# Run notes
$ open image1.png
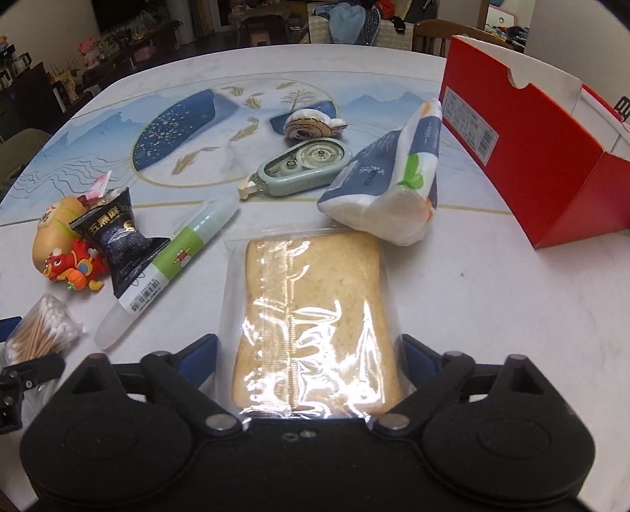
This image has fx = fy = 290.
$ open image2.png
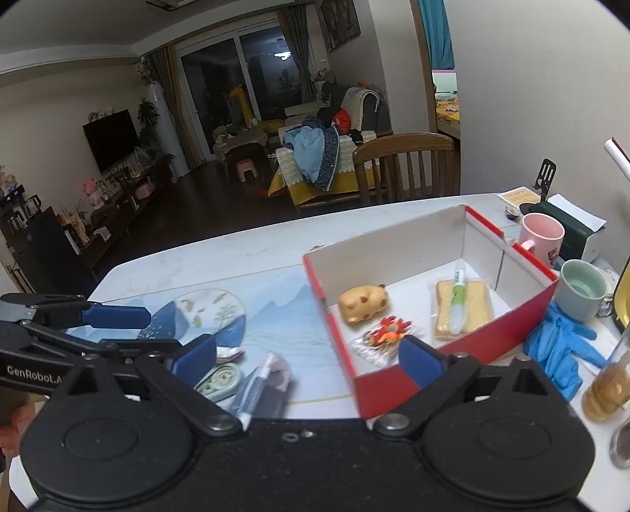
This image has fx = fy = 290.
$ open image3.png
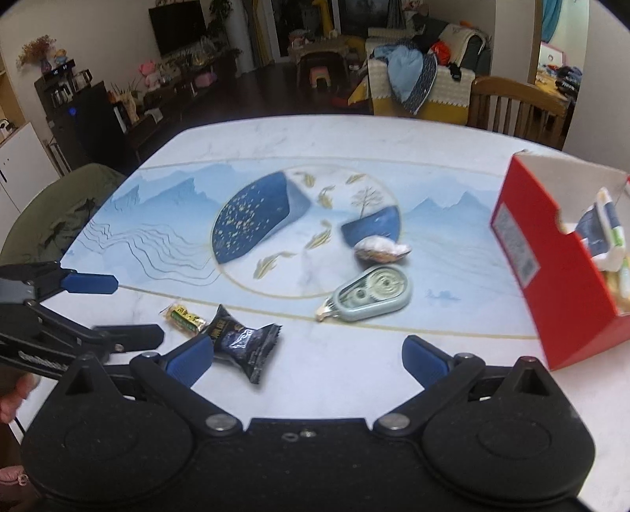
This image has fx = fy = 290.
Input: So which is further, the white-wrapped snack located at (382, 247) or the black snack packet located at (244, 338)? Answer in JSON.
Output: {"result": "white-wrapped snack"}
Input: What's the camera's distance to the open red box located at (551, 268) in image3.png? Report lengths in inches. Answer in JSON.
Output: {"result_in": 8.1}
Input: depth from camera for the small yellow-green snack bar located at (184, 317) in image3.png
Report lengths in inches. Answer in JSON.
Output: {"result_in": 10.6}
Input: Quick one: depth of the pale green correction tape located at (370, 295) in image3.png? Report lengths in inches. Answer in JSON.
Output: {"result_in": 10.7}
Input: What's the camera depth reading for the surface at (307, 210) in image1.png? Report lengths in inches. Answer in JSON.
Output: {"result_in": 8.4}
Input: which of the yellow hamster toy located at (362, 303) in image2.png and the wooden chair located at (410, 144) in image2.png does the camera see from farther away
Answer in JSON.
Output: {"result": "wooden chair"}
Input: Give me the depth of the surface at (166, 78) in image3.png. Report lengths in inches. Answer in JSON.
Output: {"result_in": 97.5}
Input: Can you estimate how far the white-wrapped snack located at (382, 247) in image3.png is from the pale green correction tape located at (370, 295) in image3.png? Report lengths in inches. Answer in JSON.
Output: {"result_in": 1.8}
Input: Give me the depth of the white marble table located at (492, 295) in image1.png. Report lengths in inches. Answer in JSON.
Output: {"result_in": 6.7}
